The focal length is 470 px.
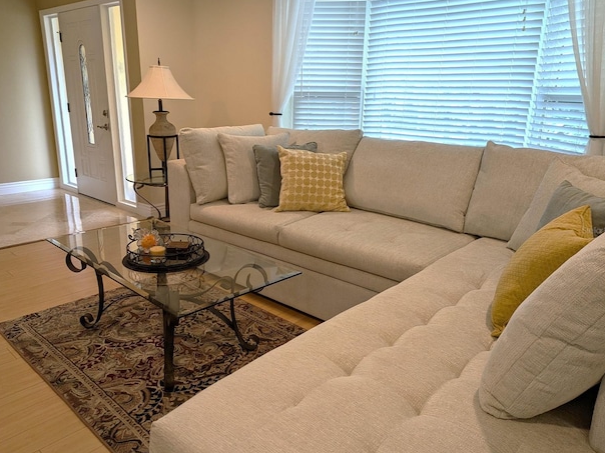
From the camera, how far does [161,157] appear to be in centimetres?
390

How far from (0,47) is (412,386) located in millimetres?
5670

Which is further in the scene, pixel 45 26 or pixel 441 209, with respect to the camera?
pixel 45 26

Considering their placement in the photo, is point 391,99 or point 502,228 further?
point 391,99

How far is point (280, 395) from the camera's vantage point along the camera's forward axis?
3.76 feet

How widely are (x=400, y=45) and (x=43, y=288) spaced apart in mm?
3010

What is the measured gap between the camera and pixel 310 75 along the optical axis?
12.9 feet

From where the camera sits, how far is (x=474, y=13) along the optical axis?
313 centimetres

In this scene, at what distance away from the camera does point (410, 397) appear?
116 centimetres

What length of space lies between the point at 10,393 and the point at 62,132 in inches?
168

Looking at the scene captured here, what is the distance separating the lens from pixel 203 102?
462 centimetres

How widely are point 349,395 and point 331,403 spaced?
0.18ft

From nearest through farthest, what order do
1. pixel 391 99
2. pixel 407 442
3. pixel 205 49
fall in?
pixel 407 442
pixel 391 99
pixel 205 49

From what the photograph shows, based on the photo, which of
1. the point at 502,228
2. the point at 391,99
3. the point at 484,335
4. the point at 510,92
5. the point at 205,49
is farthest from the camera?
the point at 205,49

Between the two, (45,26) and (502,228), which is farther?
(45,26)

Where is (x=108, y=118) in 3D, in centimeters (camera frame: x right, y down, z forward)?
(-192, -107, 460)

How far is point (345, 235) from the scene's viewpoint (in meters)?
2.46

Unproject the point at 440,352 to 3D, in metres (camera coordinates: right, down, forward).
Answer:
(0.40, 0.37, 1.35)

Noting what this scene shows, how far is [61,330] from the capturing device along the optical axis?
241cm

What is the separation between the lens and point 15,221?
432cm

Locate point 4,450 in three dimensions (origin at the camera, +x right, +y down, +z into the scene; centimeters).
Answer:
(-105, 79, 162)

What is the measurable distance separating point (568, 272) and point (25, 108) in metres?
5.90

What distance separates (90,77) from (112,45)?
0.50 metres
